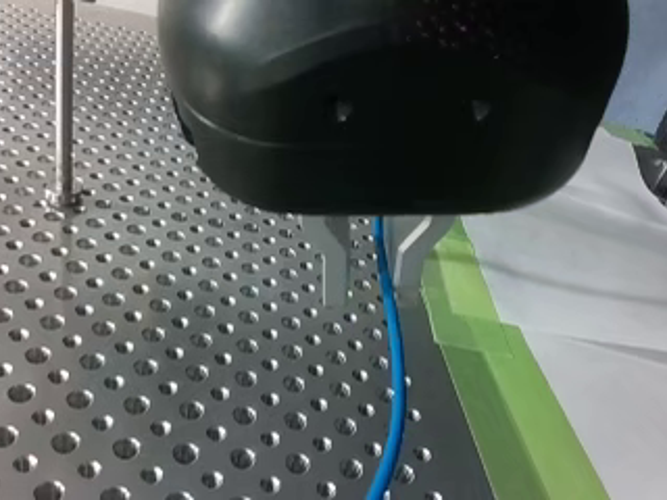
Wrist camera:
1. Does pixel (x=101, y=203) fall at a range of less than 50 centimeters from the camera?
yes
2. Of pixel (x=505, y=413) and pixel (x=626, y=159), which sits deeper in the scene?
pixel (x=626, y=159)
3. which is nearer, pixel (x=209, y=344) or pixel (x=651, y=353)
pixel (x=209, y=344)
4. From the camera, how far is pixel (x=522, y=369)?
about 30.6 centimeters
